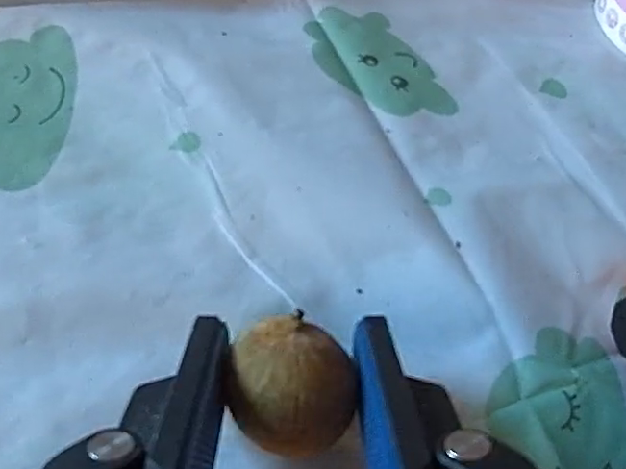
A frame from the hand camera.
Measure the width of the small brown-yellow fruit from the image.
2.7 centimetres
